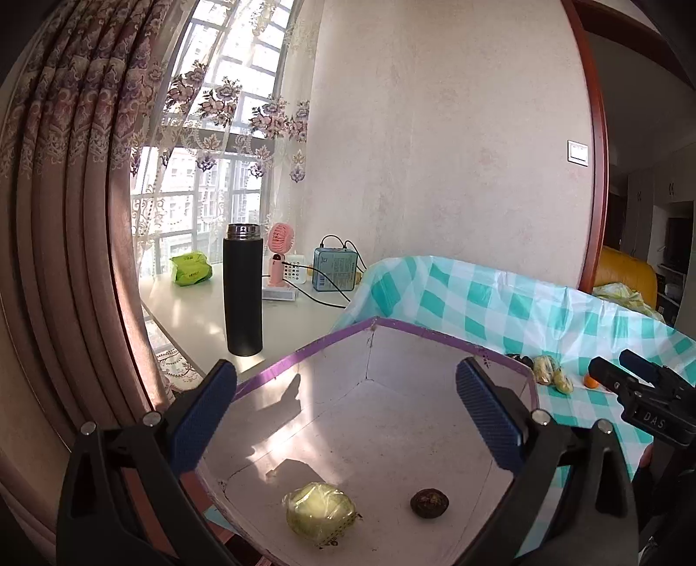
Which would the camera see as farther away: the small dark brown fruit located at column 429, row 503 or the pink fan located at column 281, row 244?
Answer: the pink fan
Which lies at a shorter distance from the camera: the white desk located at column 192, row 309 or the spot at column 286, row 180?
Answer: the white desk located at column 192, row 309
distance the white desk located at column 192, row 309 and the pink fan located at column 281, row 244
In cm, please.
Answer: 31.2 cm
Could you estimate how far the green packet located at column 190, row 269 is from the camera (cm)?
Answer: 72.6 cm
